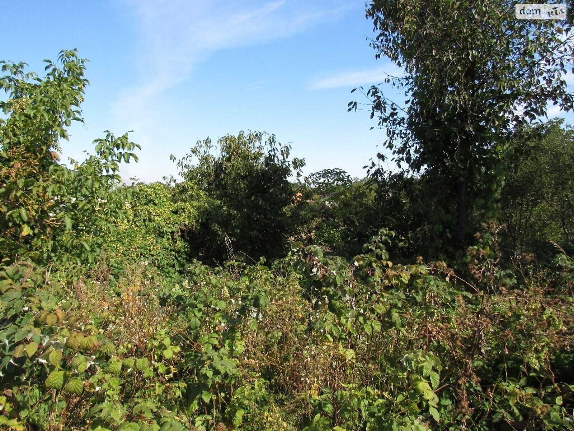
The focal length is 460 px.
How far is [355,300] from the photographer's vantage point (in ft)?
11.0

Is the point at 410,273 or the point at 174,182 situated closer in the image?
the point at 410,273

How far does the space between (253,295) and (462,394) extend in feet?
4.89

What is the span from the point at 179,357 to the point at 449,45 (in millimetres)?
5110

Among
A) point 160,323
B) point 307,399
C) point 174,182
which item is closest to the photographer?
point 307,399

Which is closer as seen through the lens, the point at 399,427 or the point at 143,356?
the point at 399,427

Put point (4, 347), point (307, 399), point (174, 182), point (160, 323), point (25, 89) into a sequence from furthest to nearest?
1. point (174, 182)
2. point (25, 89)
3. point (160, 323)
4. point (307, 399)
5. point (4, 347)

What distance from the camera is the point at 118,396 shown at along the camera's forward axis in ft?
9.09

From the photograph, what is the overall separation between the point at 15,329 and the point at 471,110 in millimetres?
5732

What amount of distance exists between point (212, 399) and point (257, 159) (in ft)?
20.8

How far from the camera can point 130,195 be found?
458cm

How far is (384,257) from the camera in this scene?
145 inches

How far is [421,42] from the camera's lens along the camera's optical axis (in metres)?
6.30

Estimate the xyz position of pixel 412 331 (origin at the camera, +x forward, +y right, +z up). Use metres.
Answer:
(3.21, 0.88, -0.81)

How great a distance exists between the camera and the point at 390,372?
2939mm

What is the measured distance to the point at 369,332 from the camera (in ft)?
9.94

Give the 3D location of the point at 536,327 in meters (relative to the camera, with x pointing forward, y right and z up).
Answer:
(3.04, 1.65, -0.74)

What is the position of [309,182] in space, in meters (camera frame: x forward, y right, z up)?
(8.20, 0.39, 0.58)

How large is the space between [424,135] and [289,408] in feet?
14.8

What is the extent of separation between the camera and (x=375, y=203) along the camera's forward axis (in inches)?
278

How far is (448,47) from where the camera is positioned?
19.7 feet

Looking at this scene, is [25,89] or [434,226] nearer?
[25,89]

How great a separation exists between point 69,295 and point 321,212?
4645 mm
